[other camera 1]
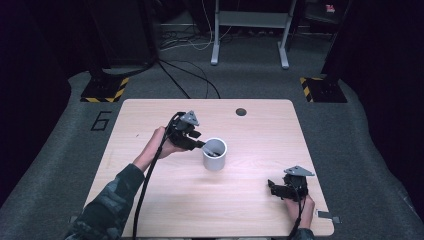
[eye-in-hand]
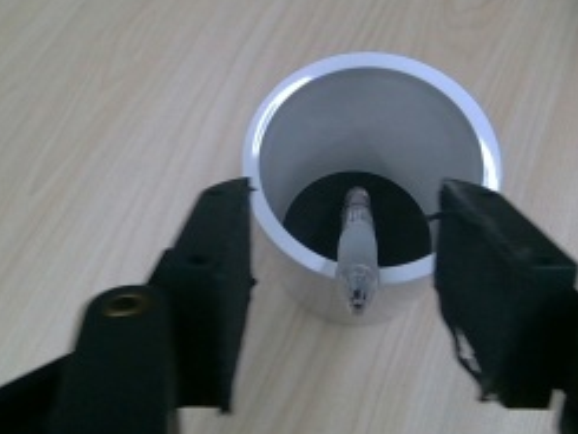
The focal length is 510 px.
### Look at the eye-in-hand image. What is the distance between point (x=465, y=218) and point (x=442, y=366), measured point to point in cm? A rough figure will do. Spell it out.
Seventeen centimetres

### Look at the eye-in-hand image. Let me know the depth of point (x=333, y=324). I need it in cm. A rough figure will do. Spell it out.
Twenty-five centimetres

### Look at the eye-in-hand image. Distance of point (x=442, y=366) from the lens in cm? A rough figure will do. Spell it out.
Twenty-four centimetres

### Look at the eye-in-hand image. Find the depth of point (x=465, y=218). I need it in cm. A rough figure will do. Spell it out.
Nine centimetres

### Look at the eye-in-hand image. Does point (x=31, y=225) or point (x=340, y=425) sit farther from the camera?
Point (x=31, y=225)

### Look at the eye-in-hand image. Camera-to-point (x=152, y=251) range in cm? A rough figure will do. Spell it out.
Twenty-seven centimetres

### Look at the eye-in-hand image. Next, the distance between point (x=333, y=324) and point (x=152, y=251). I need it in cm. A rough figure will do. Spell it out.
Ten centimetres

